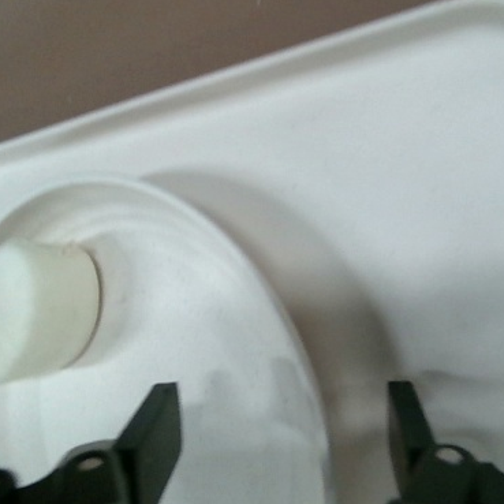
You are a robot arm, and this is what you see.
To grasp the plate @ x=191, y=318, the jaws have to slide left.
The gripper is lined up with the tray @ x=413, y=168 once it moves 39 mm to the right and 73 mm up.
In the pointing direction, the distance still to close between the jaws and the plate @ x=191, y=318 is 32 mm.
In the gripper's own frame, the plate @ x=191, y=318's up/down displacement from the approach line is 17 mm up.
